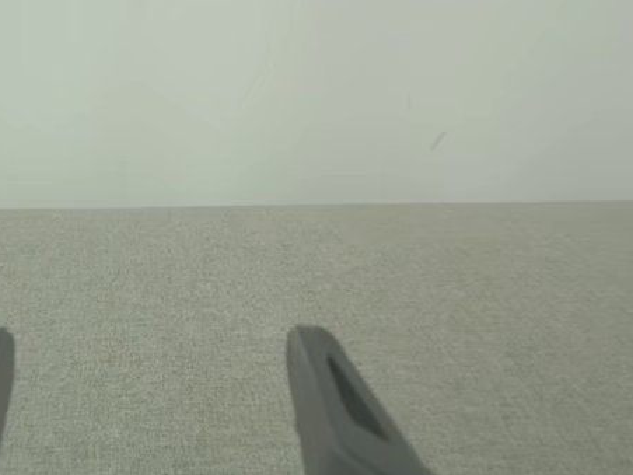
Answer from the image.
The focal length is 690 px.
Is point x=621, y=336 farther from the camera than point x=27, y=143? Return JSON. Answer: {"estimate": false}
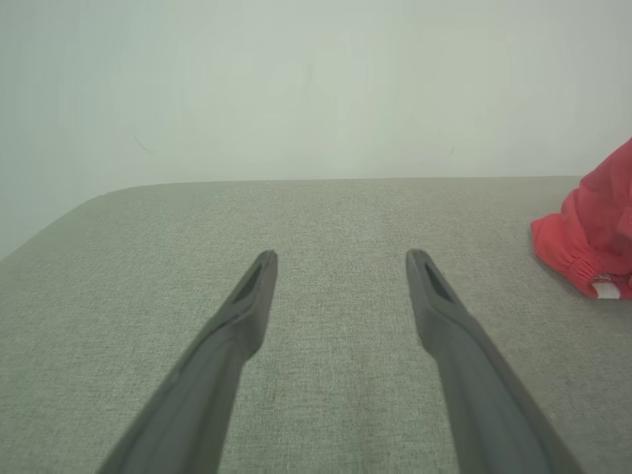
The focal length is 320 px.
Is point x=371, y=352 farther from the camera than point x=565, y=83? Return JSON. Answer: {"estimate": false}
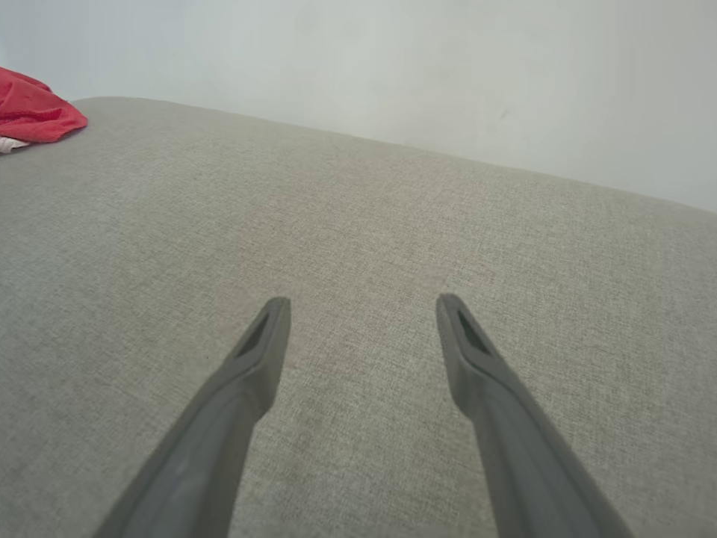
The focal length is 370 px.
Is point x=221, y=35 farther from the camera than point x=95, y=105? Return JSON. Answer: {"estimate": true}
